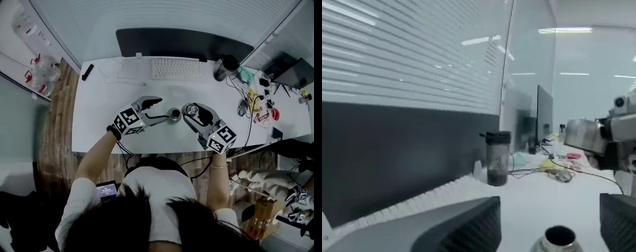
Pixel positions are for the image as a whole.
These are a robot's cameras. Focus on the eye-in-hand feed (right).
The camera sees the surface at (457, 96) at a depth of 22.7 inches.
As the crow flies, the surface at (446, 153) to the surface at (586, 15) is 85.5 inches.
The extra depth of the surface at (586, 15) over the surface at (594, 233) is 43.0 inches.
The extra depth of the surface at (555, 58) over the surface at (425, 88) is 47.9 inches.
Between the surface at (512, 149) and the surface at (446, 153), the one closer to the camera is the surface at (446, 153).
